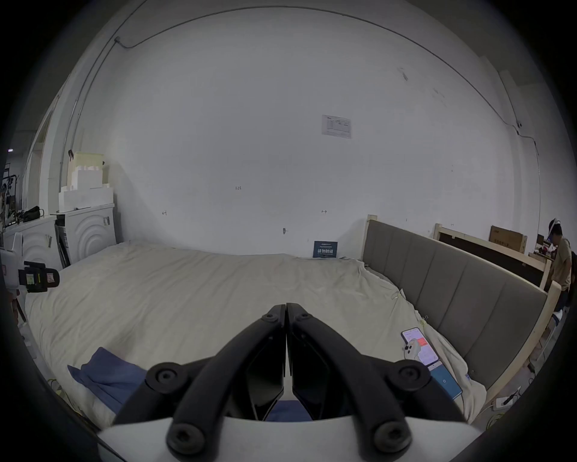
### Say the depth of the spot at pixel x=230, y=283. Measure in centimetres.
roughly 75.0cm

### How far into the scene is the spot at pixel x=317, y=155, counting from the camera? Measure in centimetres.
roughly 110.9cm

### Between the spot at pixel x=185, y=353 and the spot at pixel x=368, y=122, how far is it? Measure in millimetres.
roughly 1651mm

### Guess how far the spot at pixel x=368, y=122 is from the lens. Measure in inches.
roughly 41.5in

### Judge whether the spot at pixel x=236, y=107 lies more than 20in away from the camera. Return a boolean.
true

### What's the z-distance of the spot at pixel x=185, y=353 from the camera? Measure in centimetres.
roughly 33.8cm

